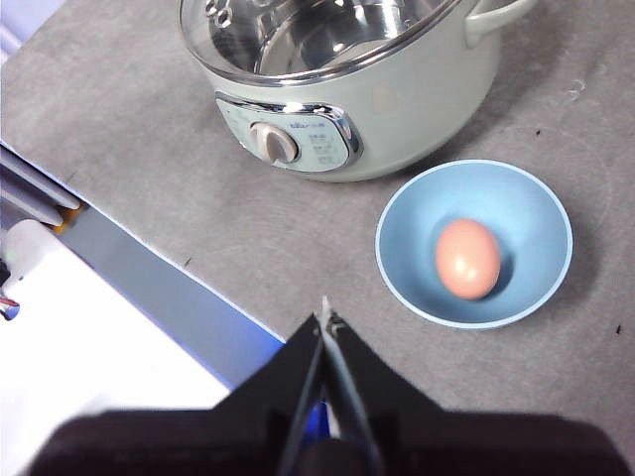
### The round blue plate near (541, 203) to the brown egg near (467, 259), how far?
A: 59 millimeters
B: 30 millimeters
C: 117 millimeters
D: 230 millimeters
A

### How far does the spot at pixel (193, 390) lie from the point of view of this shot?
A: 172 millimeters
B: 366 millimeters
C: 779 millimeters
B

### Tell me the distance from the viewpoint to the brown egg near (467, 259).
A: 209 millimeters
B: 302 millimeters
B

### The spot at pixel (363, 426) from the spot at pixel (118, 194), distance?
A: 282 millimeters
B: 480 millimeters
B

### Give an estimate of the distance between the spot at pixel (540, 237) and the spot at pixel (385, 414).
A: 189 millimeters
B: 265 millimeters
B

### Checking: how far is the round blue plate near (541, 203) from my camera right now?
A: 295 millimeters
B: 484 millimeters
A

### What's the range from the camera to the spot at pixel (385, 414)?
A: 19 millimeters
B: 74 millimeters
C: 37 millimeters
B

